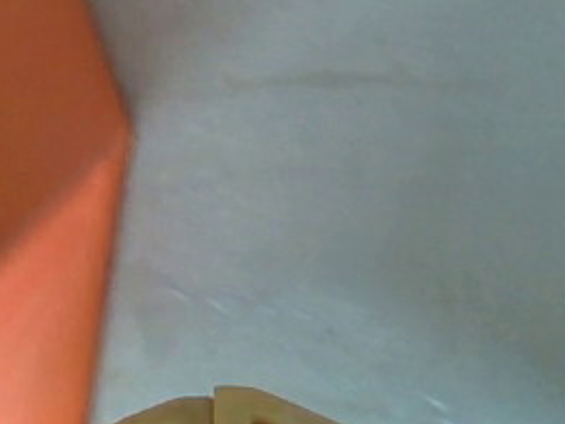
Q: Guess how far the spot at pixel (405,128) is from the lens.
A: 10.7 cm
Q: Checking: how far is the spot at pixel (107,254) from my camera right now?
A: 13.6 cm
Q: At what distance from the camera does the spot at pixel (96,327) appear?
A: 14.0 cm
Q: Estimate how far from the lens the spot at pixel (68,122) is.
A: 11.0 cm
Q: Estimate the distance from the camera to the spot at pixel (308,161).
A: 11.5 cm
